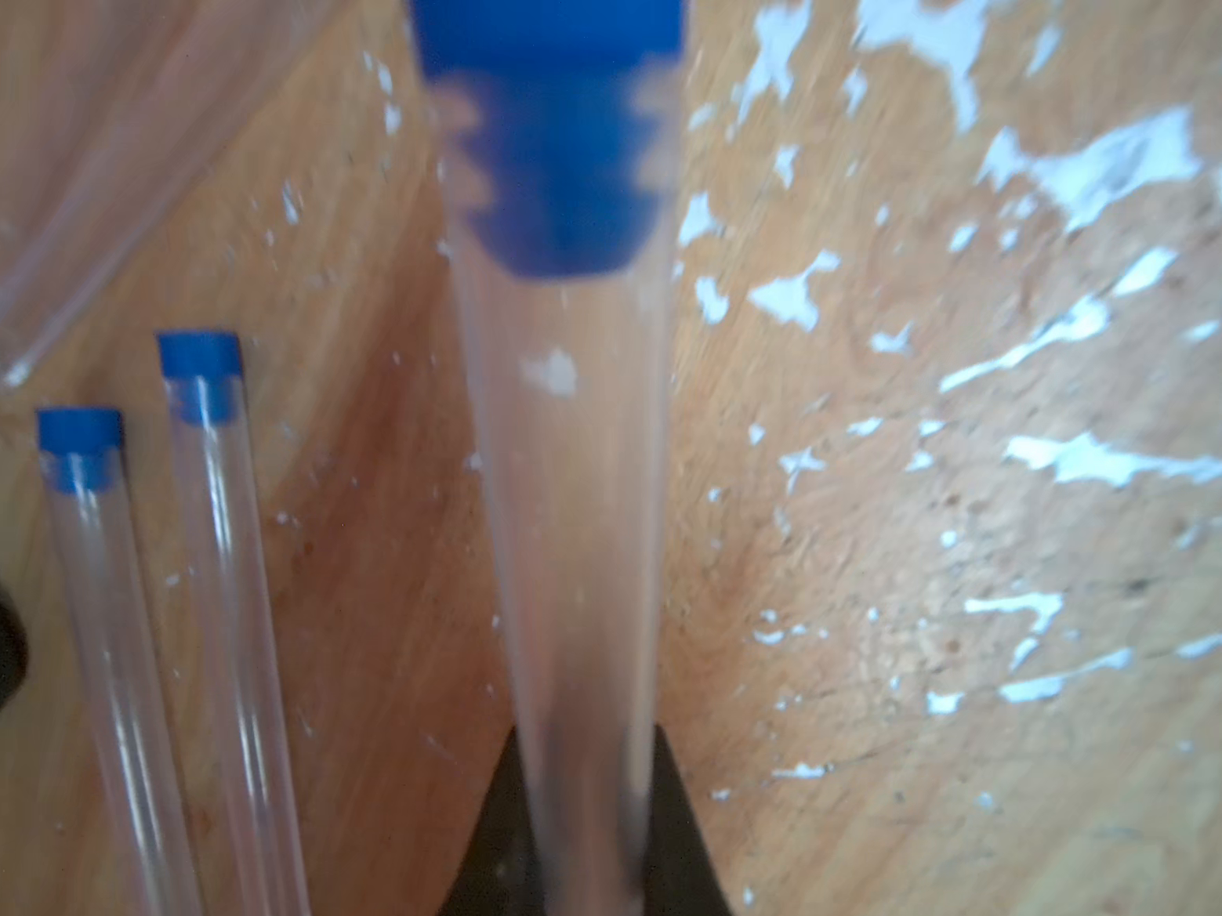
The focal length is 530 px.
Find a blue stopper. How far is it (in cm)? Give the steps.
Position in the image: (77, 436)
Opposite edges: (79, 407), (83, 489)
Size in the image = √((83 - 79)² + (489 - 407)²) = 82 px
True size ≈ 2.0 cm
Depth = focal length × true size / size in the image = 530 × 2.0 / 82 = 12.9 cm
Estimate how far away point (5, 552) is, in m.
0.157
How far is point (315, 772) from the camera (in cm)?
14.1
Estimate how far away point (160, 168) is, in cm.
13.4
